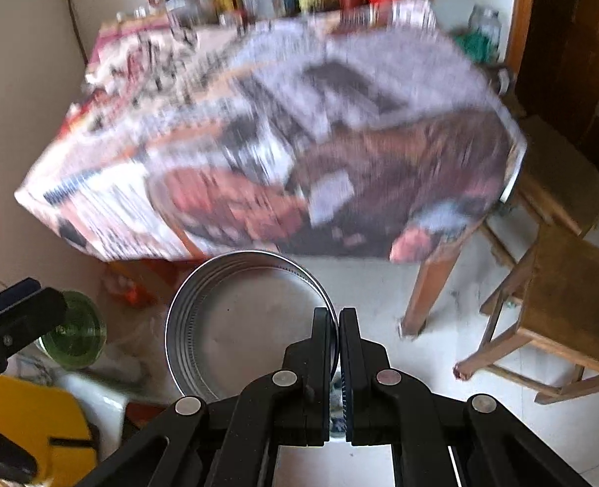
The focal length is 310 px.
Question: delta depth the spot at pixel 290,34 vs the spot at pixel 470,182? I need it in mm. Answer in a sentence.
Answer: That's about 214 mm.

Question: Determine whether the metal lid at 238,320 is positioned at a distance of less than 90 mm from the camera. Yes or no?
Answer: no

Question: What's the depth of the spot at pixel 145,84 in this frame? I need it in mm. Tell me briefly.
Answer: Roughly 490 mm.

Question: how far past the spot at pixel 391,138 is the spot at pixel 497,84, depth-wise
I need it in mm. Tell me briefly.
Answer: Roughly 357 mm farther from the camera.

Question: Estimate depth: the spot at pixel 75,221. I need it in mm. Tell me briefly.
Answer: Looks like 428 mm.

